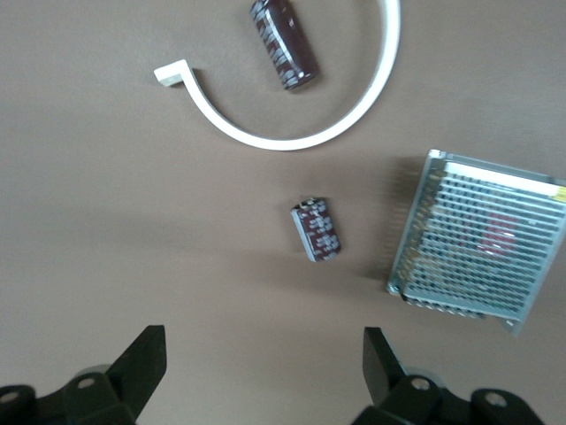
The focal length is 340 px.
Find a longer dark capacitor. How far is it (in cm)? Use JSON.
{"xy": [283, 42], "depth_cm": 24.2}
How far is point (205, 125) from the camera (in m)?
0.28
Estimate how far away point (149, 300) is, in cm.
32.9
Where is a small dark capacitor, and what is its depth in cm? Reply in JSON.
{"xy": [317, 228], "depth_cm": 27.4}
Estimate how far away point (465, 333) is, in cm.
32.1
